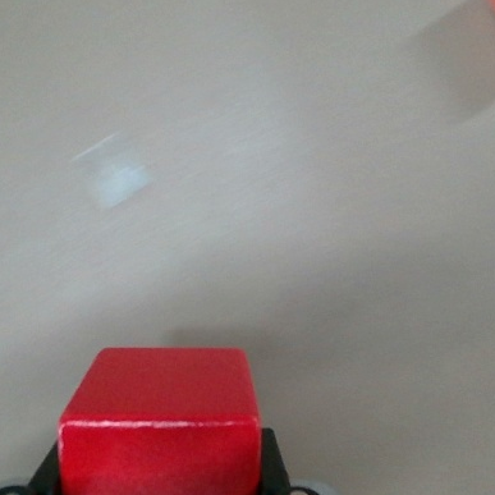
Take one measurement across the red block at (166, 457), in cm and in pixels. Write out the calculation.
Actual span ≈ 4.8 cm
Edge pixels: (59, 457), (259, 457)
Span in pixels = 259 - 59 = 200 px
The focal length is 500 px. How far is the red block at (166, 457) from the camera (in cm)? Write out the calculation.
Depth = focal length × actual span / span in pixels = 500 × 4.8 / 200 = 12.0 cm
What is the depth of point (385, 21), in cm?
23.9
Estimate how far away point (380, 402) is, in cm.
23.5
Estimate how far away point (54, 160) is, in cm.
23.2
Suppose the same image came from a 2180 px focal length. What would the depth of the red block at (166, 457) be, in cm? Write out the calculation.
Depth = focal length × actual span / span in pixels = 2180 × 4.8 / 200 = 52.3 cm
